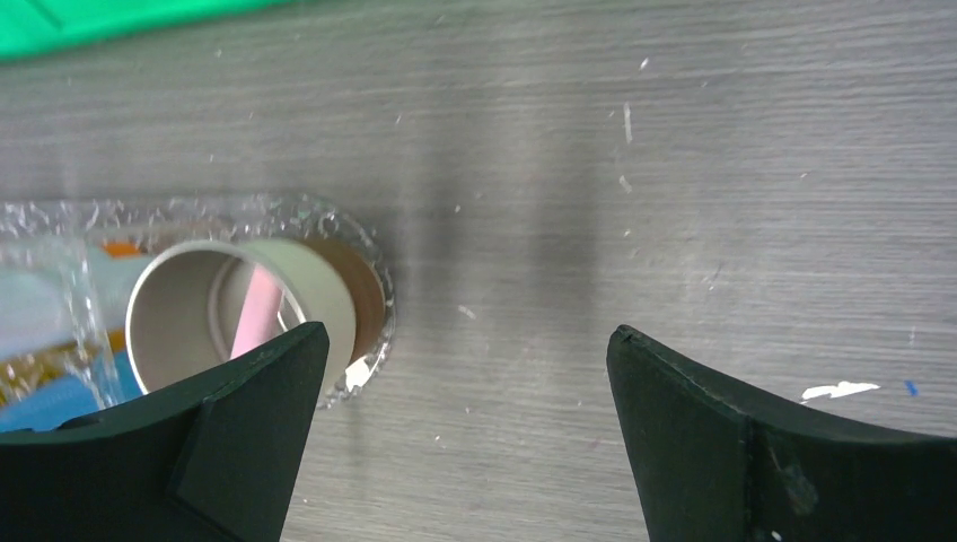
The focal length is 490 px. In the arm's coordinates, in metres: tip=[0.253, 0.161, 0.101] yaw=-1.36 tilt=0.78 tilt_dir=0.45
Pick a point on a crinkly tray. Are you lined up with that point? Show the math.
Crinkly tray: at (51, 230)
Going straight down, the gripper lands at: (508, 293)
Gap right in the image ≈ -0.274 m
Gap up in the image ≈ 0.030 m
Image right, in the arm's axes = (cos(yaw), sin(yaw)) = (cos(-1.36), sin(-1.36)) = (0.209, -0.978)
Image up, in the arm's axes = (-sin(yaw), cos(yaw)) = (0.978, 0.209)
Move = gap right × image right + gap up × image up = -0.274 × (0.209, -0.978) + 0.030 × (0.978, 0.209) = (-0.028, 0.274) m
Goal = tip + move = (0.253, 0.161) + (-0.028, 0.274) = (0.225, 0.435) m
Distance to move = √((-0.028)² + 0.274²) = 0.275 m
Lined up (within 0.02 m)? 0.275 ≥ 0.02, so no
